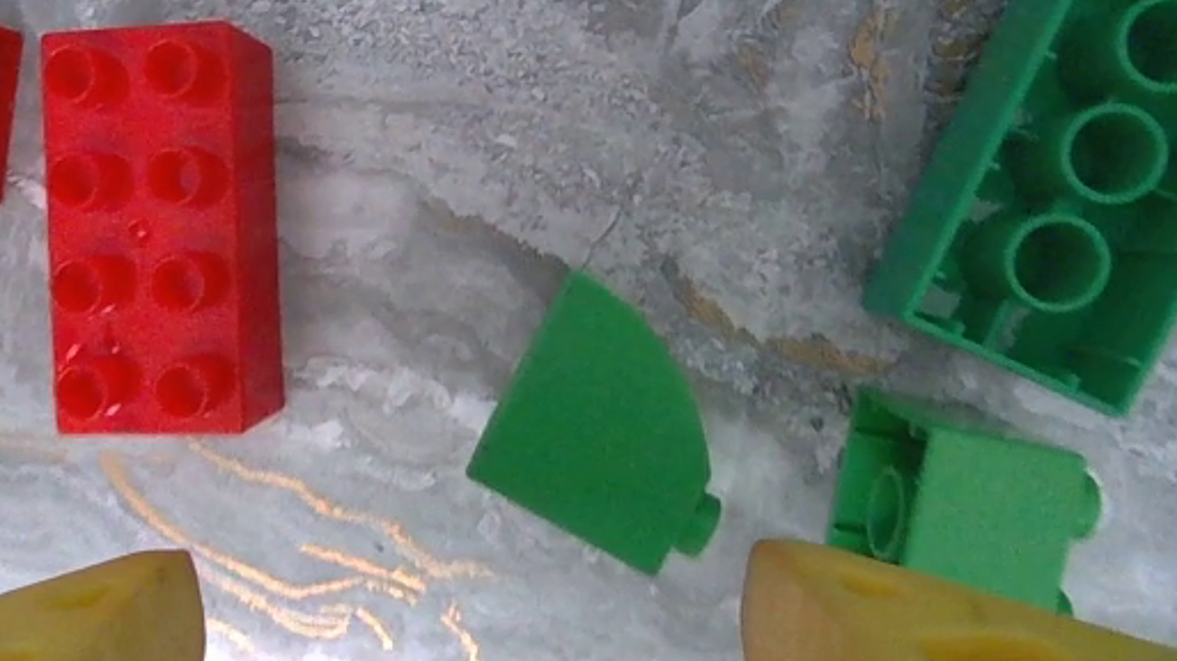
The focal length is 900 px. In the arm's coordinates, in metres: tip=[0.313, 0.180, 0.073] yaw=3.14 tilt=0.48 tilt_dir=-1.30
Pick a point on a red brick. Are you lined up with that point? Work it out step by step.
Red brick: pixel (159, 228)
Spot straight below the gripper: (501, 520)
Error right in the image ≈ -0.053 m
Error up in the image ≈ 0.041 m
Image right, in the arm's axes = (cos(yaw), sin(yaw)) = (cos(3.14), sin(3.14)) = (-1.000, 0.002)
Image up, in the arm's axes = (-sin(yaw), cos(yaw)) = (-0.002, -1.000)
Move = error right × image right + error up × image up = -0.053 × (-1.000, 0.002) + 0.041 × (-0.002, -1.000) = (0.053, -0.041) m
New position = tip + move = (0.313, 0.180) + (0.053, -0.041) = (0.366, 0.139) m
Distance to move = √(0.053² + (-0.041)²) = 0.067 m
Lined up (within 0.02 m)? 0.067 ≥ 0.02, so no
